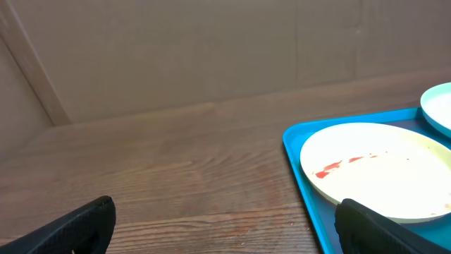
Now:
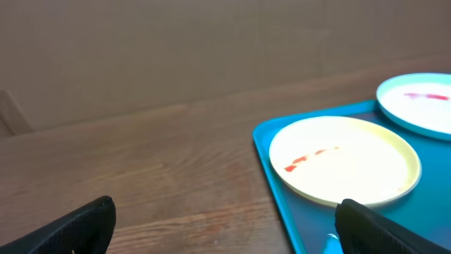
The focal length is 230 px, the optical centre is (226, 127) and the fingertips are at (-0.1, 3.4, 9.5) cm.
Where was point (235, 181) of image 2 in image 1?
[263, 184]
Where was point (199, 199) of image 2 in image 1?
[226, 199]
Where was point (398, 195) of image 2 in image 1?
[445, 211]
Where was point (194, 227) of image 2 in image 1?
[221, 227]
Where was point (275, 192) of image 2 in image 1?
[305, 198]
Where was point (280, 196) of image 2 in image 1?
[310, 202]
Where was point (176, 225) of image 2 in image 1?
[203, 223]
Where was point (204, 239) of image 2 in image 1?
[230, 240]
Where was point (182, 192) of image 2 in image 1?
[210, 191]
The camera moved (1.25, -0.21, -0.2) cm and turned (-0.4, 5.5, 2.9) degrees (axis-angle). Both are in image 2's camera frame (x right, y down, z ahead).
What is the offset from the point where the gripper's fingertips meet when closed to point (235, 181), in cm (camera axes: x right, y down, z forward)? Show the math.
Same point in image 1: (263, 184)
Lens distortion: small
With the camera's turn undone = (263, 184) rotated by (0.4, -5.5, -2.9) degrees = (243, 180)
Shift in x = 243 - 235 = 8 px, too small to triangulate
Estimated depth ≈ 33.7 cm
Right of the camera = (x - centre x) × depth / focal length = (235 - 226) × 33.7 / 230 = 1.3 cm
Down from the camera = (y - centre y) × depth / focal length = (181 - 127) × 33.7 / 230 = 7.9 cm
From the fingertips = (right, down, depth) - fingertips = (1.3, 7.9, 33.7) - (-0.1, 3.4, 9.5) = (1.4, 4.5, 24.2) cm
If I closed now, would that point be between the fingertips? no
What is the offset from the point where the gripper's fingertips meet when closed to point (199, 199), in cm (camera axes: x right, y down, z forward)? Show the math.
Same point in image 1: (226, 199)
Lens distortion: small, but there's too little parallax to triangulate reliably
Estimated depth ≈ 31.9 cm
Right of the camera = (x - centre x) × depth / focal length = (199 - 226) × 31.9 / 230 = -3.7 cm
Down from the camera = (y - centre y) × depth / focal length = (199 - 127) × 31.9 / 230 = 10.0 cm
From the fingertips = (right, down, depth) - fingertips = (-3.7, 10.0, 31.9) - (-0.1, 3.4, 9.5) = (-3.6, 6.6, 22.4) cm
If I closed now, would that point be between the fingertips? no
